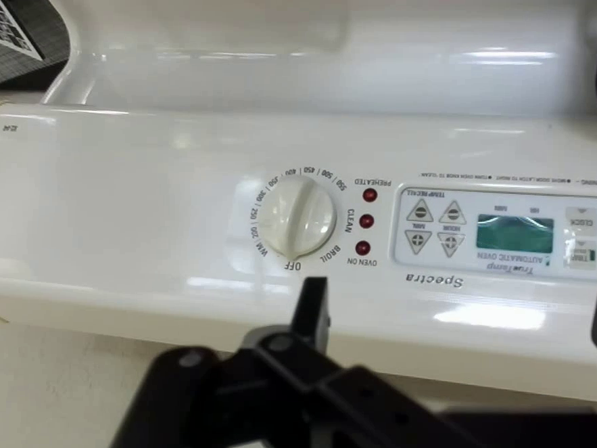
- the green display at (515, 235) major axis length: 4 cm
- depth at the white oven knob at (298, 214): 30 cm
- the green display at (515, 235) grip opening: 2 cm
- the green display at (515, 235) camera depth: 29 cm
